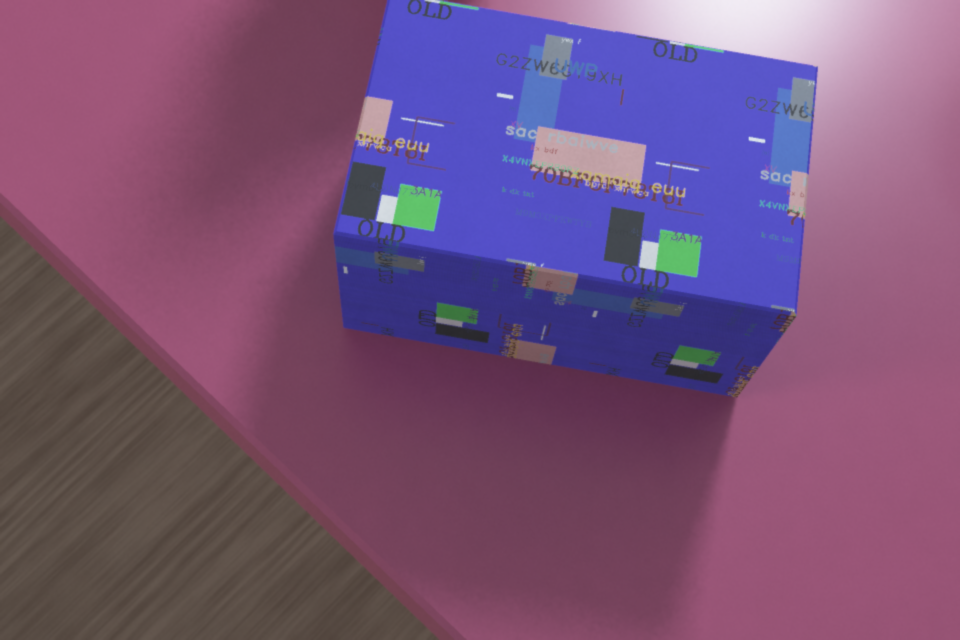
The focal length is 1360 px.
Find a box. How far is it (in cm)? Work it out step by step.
Location: (576, 196)
Edges: (351, 157), (802, 236)
Size in pixels = sqrt((802 - 351)^2 + (236 - 157)^2) = 458 px
Physical size ≈ 12.1 cm
Depth = focal length * physical size / size in pixels = 1360 * 12.1 / 458 = 35.9 cm
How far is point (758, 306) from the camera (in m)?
0.350
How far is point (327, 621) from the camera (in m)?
1.247
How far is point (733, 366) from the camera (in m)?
0.389
